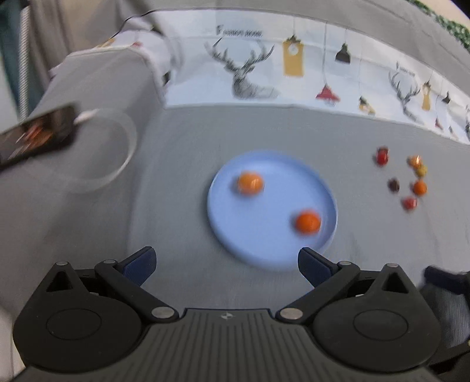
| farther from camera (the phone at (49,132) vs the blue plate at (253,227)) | The blue plate. |
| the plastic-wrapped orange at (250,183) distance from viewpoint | 12.9 inches. |
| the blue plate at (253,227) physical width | 8.0 inches. |
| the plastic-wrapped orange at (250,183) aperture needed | 1.6 inches. |
